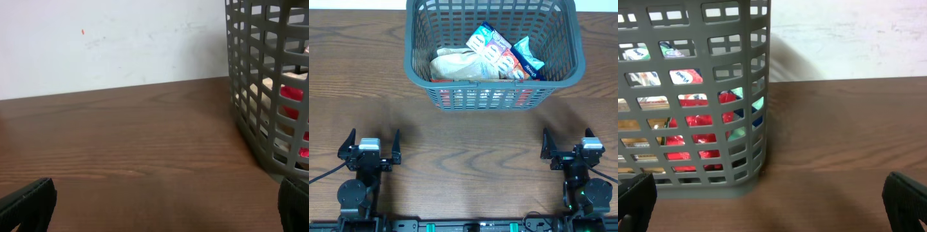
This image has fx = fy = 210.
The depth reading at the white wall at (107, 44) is 58 cm.
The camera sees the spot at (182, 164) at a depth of 34 cm.
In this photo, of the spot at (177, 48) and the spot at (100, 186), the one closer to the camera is the spot at (100, 186).
